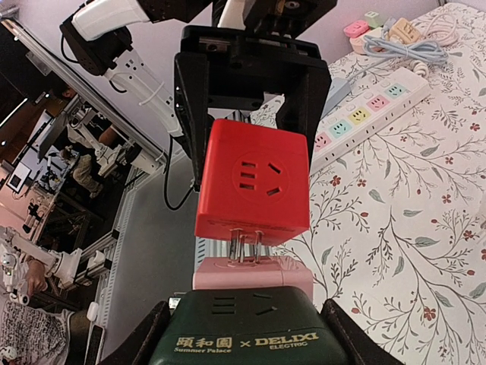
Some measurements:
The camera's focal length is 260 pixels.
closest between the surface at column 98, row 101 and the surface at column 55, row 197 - the surface at column 98, row 101
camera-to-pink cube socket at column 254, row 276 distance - 4.5 inches
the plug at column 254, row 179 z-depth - 5.3 inches
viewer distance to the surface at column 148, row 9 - 8.7 inches
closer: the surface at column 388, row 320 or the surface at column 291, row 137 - the surface at column 291, row 137
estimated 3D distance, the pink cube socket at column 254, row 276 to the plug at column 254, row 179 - 2.0 inches
